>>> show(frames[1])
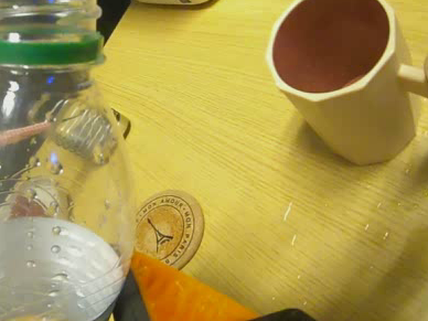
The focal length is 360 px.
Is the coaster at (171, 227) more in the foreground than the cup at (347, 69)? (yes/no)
no
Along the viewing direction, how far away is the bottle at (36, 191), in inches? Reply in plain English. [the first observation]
Estimated at 3.1 in.
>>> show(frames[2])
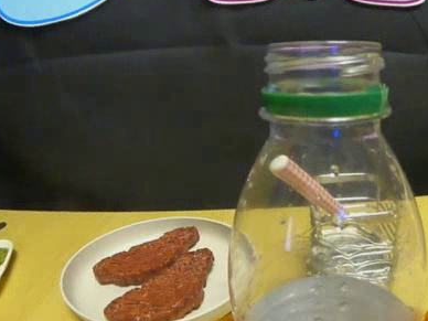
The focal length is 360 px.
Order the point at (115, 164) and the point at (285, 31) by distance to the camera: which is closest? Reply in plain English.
Going with the point at (285, 31).
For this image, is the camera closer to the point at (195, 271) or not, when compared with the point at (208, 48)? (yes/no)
yes
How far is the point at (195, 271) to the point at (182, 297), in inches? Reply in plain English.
roughly 1.7 in
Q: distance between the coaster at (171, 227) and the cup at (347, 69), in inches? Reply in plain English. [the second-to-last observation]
approx 8.3 in
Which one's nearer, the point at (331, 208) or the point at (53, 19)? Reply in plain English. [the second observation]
The nearer one is the point at (331, 208).
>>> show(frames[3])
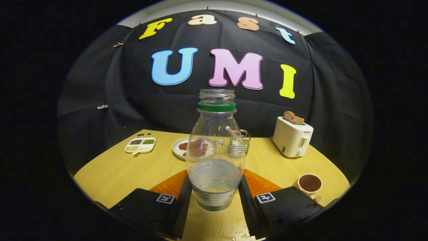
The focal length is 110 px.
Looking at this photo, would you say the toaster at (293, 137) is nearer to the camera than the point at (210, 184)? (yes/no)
no
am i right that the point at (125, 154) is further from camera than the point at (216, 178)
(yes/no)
yes
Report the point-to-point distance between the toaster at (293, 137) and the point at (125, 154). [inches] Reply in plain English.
Straight line: 28.2 in.
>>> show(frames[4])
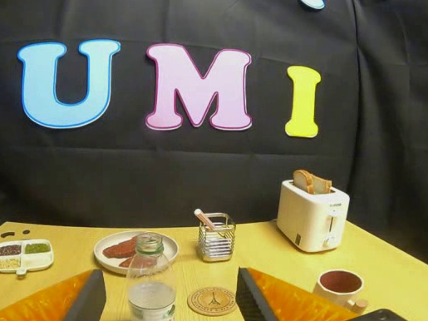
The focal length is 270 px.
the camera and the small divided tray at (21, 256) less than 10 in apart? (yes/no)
no
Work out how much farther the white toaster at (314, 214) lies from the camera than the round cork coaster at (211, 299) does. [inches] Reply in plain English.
That's about 6.8 in.
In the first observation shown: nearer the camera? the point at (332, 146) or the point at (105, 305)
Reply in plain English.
Should be the point at (105, 305).
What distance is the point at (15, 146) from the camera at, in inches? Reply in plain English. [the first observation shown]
It's 2.9 in away.
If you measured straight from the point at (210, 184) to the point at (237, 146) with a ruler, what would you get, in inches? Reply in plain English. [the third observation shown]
About 1.9 in apart.
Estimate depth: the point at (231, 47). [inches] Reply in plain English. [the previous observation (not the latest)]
The camera is 20.8 in from the point at (231, 47).
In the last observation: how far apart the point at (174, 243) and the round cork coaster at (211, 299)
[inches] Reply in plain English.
My estimate is 9.1 in.
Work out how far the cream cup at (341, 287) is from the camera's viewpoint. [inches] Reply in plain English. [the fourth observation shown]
Depth: 14.2 in.
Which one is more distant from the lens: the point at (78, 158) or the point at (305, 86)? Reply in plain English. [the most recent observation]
Looks like the point at (305, 86).
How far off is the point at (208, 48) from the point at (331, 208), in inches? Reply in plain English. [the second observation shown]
Around 17.9 in.
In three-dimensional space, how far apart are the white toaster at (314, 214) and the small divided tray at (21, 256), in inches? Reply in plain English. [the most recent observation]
Estimated: 26.9 in.
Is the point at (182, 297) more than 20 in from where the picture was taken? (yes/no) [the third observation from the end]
no
